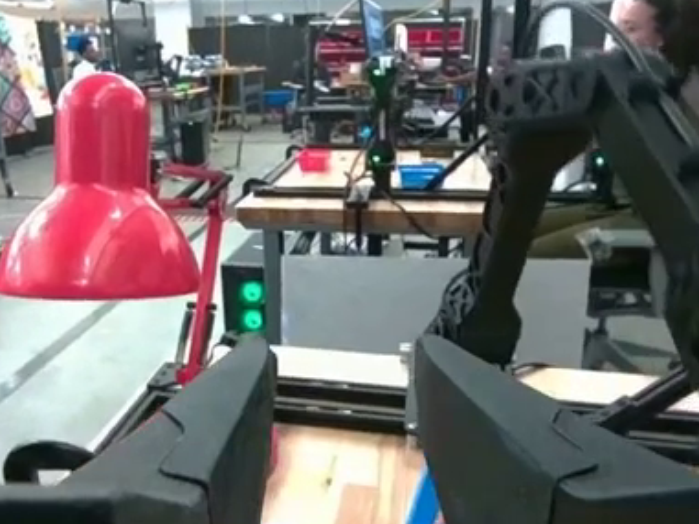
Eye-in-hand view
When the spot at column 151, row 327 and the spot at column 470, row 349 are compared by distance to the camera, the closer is the spot at column 470, row 349.
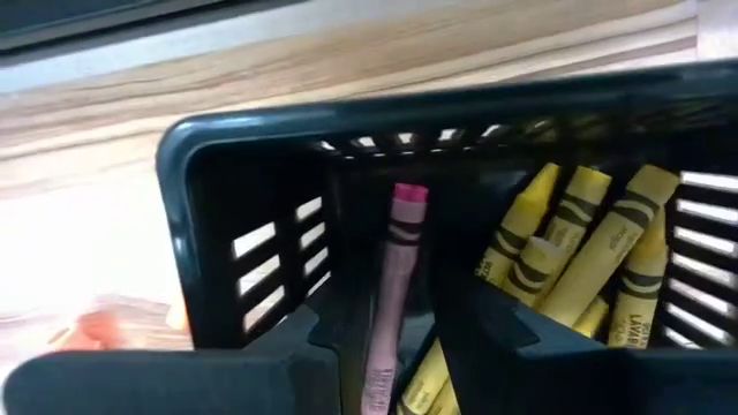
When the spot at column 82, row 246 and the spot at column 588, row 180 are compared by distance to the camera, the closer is the spot at column 588, row 180.
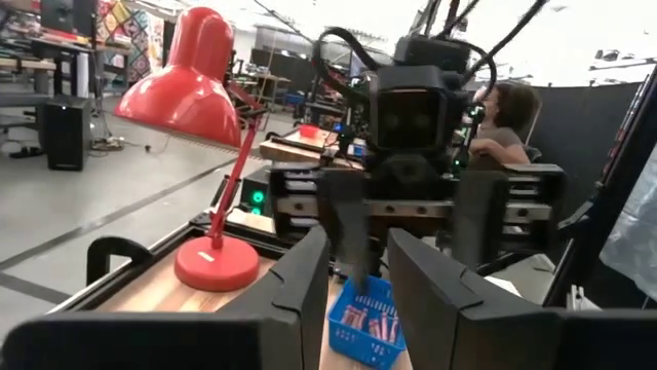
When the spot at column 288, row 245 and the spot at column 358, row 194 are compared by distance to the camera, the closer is the spot at column 358, row 194.
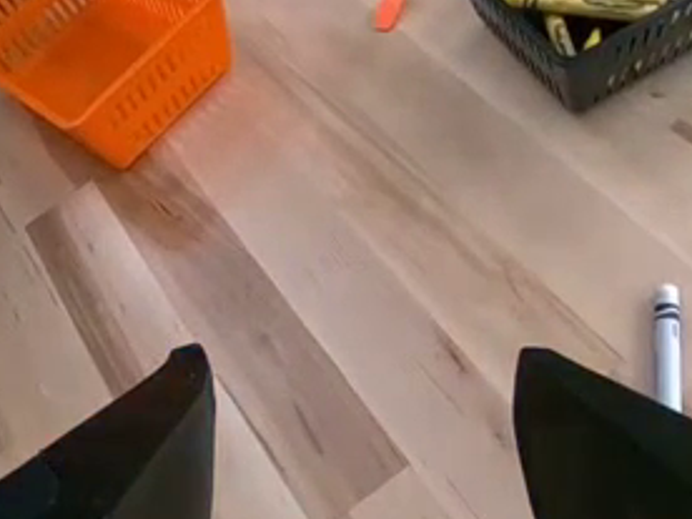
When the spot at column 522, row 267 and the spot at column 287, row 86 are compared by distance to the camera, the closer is the spot at column 522, row 267.
